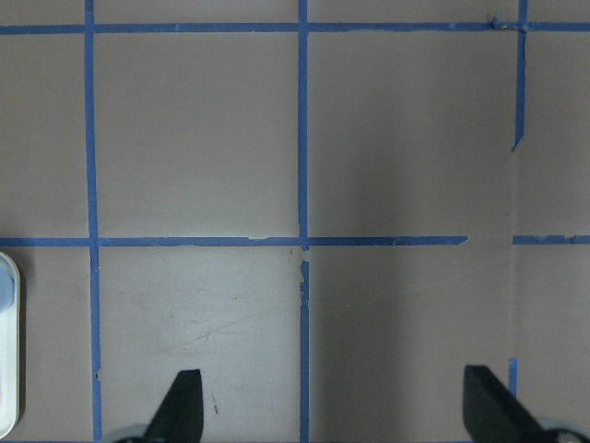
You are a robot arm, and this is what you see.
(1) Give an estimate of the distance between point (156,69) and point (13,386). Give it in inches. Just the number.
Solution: 15.7
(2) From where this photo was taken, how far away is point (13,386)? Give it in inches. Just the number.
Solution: 19.3
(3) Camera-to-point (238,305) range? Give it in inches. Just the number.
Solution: 19.4
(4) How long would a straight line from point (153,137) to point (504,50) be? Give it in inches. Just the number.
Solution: 16.0
